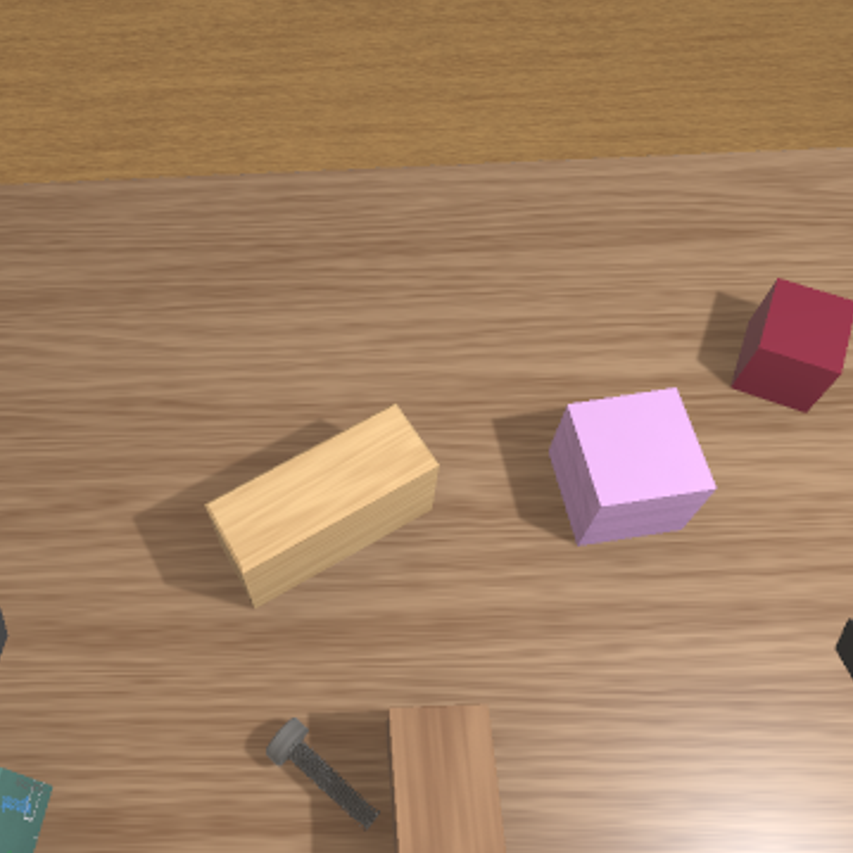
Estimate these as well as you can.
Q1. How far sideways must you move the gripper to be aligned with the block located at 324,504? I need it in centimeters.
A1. 0.6cm left

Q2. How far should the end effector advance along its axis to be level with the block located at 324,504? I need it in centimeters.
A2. about 22.8cm

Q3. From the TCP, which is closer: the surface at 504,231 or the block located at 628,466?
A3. the block located at 628,466

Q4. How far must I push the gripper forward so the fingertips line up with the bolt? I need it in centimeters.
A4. about 15.9cm

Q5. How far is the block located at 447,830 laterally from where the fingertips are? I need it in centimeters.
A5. 3.9cm right

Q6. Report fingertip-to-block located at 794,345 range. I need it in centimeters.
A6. about 39.8cm

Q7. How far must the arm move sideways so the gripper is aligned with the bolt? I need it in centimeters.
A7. 0.7cm left

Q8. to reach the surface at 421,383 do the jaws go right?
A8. yep

